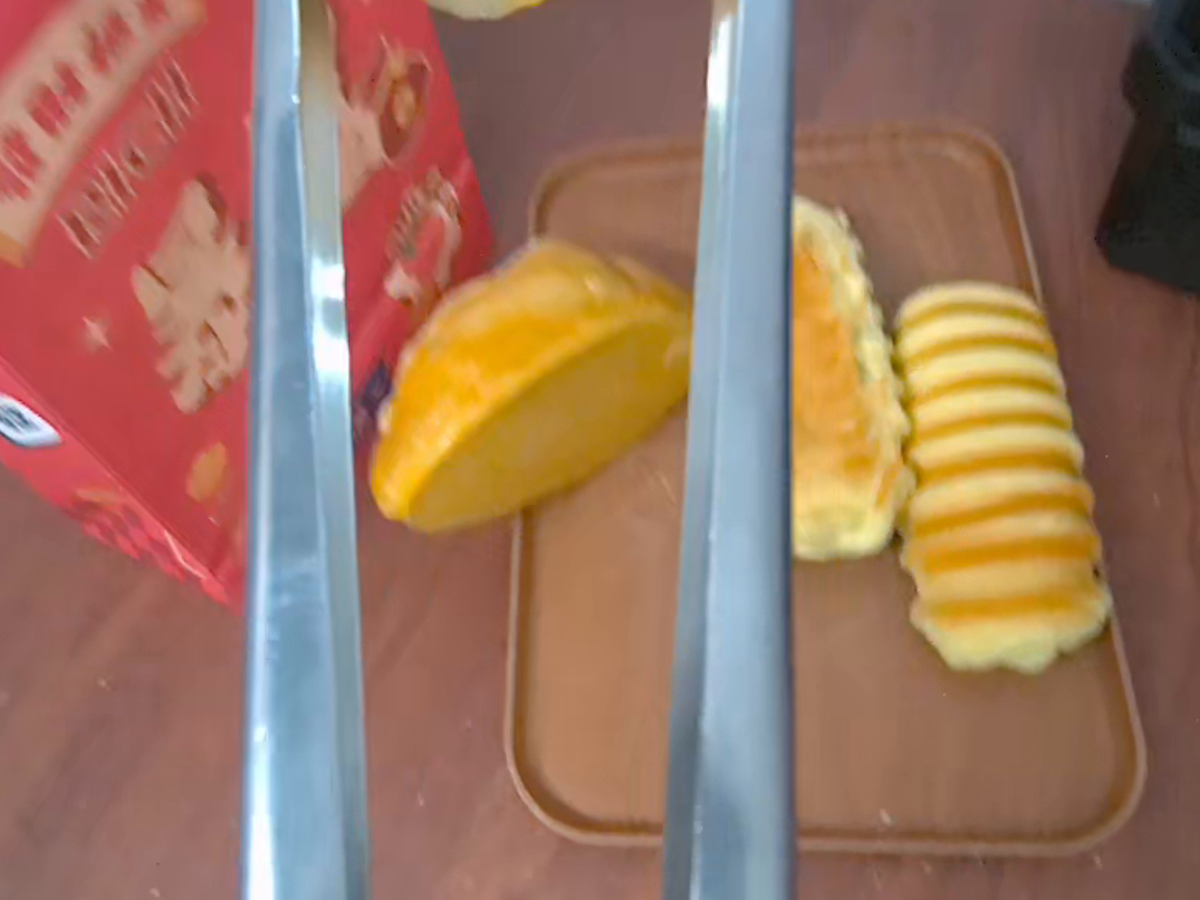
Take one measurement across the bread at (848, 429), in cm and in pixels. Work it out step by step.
Real span: about 13.5 cm
Opposite edges: (845, 219), (851, 557)
Span in pixels = sqrt((851 - 845)^2 + (557 - 219)^2) = 338 px
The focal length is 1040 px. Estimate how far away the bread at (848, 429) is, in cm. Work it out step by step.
Distance from the camera = focal length * real span / span in pixels = 1040 * 13.5 / 338 = 41.5 cm
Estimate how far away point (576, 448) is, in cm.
41.3
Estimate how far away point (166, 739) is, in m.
0.42
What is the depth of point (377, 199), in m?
0.41
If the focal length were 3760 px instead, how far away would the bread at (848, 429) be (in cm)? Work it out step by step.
Distance from the camera = focal length * real span / span in pixels = 3760 * 13.5 / 338 = 150.2 cm
